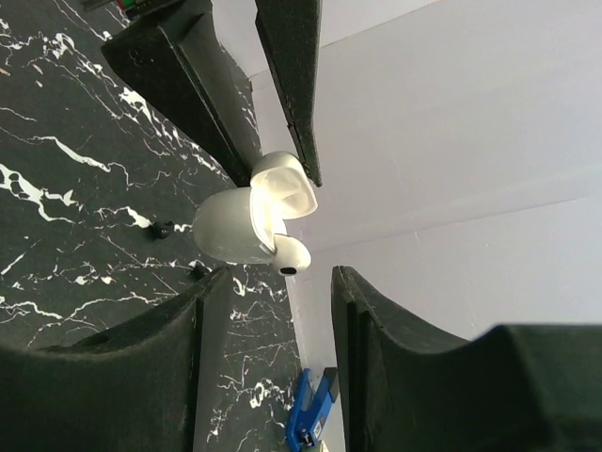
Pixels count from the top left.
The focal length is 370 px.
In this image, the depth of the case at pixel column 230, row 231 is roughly 13.3 centimeters.
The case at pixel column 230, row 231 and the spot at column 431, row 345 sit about 8.5 centimeters from each other.
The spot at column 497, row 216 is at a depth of 58.3 centimeters.
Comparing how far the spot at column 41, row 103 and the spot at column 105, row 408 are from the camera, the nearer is the spot at column 105, row 408.
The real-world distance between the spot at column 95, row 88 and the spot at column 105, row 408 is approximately 32.4 centimeters.
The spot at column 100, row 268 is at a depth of 26.2 centimeters.
